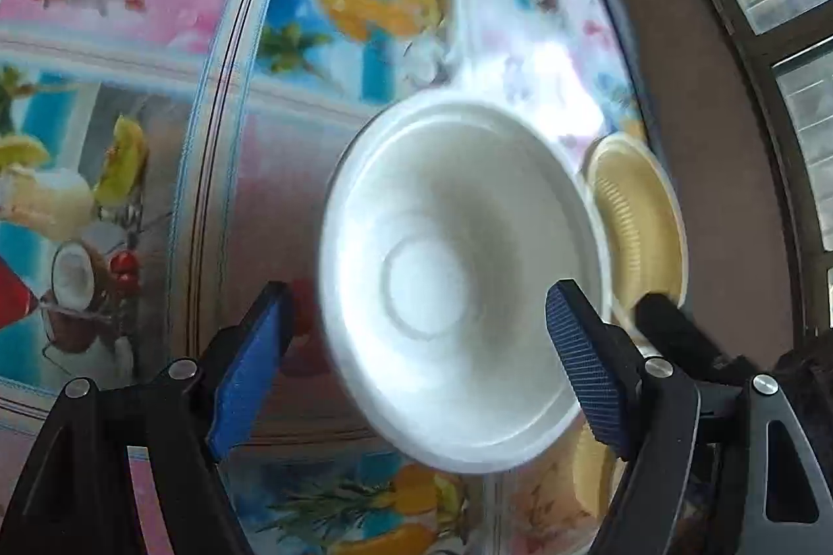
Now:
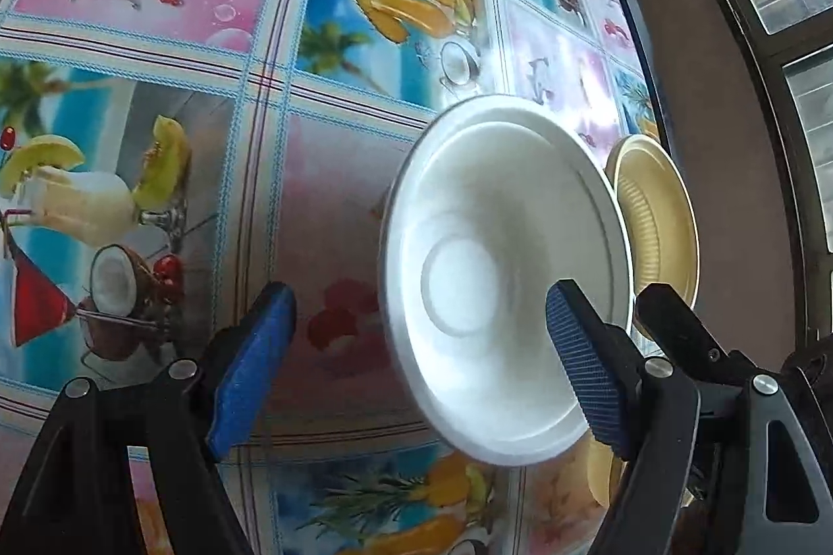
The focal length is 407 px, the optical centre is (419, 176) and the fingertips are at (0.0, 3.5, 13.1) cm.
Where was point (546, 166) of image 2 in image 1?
[512, 164]
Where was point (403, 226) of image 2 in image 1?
[355, 224]
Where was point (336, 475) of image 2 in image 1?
[296, 479]
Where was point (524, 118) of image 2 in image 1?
[482, 114]
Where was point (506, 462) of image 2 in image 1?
[472, 470]
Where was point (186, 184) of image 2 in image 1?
[143, 182]
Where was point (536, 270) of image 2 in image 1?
[506, 270]
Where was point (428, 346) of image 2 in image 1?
[386, 349]
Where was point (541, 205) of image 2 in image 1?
[509, 205]
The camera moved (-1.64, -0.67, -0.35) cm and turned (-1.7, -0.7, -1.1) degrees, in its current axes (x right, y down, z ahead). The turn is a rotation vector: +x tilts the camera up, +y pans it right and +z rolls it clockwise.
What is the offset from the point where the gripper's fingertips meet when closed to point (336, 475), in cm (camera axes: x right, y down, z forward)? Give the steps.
In image 1: (296, 479)
Lens distortion: too large to triangulate
Depth by eye ≈ 13.2 cm
Right of the camera ≈ -3.4 cm
Down from the camera ≈ 12.4 cm
From the fingertips = (right, down, depth) − fingertips = (-3.4, 12.4, 13.2) − (0.0, 3.5, 13.1) = (-3.4, 8.9, 0.1) cm
Would closing now pinch that exact spot? no
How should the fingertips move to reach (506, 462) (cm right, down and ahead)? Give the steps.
In image 1: (472, 470)
Lens distortion: too large to triangulate
Depth by eye ≈ 11.4 cm
Right of the camera ≈ 3.0 cm
Down from the camera ≈ 10.0 cm
From the fingertips = (right, down, depth) − fingertips = (3.0, 10.0, 11.4) − (0.0, 3.5, 13.1) = (3.0, 6.5, -1.7) cm
Would closing now pinch that exact spot? no
